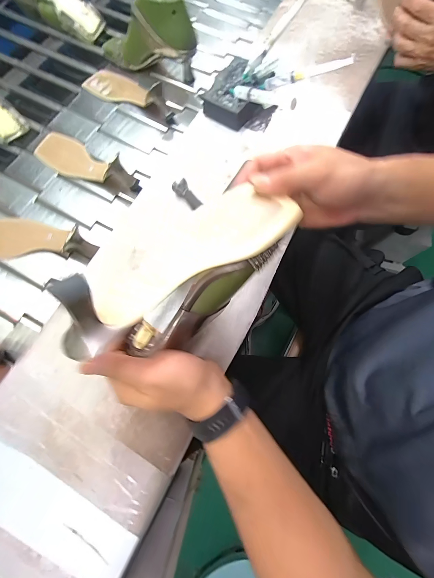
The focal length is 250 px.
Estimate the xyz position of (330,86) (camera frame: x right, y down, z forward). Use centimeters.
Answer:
(22.5, -39.9, 46.4)

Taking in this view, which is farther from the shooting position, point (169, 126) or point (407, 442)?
point (169, 126)

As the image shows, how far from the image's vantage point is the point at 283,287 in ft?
1.769

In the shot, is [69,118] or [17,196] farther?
[69,118]

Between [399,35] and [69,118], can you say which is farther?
[69,118]

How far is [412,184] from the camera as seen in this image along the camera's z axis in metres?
0.240

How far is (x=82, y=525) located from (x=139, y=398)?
7.65 inches

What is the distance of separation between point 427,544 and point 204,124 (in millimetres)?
591

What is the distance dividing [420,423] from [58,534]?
0.389m

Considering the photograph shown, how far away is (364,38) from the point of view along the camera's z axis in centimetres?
50.3

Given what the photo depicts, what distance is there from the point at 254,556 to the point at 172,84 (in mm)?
791

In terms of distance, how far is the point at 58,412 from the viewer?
318mm

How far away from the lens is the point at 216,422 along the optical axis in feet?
0.751

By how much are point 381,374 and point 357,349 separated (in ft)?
0.156

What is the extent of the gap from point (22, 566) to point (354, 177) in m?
0.513

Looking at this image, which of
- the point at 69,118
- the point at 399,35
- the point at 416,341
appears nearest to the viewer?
the point at 416,341

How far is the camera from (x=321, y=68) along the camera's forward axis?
1.147 ft

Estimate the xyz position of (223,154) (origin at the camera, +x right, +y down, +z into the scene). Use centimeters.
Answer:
(1.3, -23.5, 42.4)

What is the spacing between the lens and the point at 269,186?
230mm

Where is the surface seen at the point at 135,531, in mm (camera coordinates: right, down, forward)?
(-89, 269, 282)

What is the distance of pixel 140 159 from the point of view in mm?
498

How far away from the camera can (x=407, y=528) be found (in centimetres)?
19.6

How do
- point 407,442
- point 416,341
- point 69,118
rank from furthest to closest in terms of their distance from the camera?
1. point 69,118
2. point 416,341
3. point 407,442
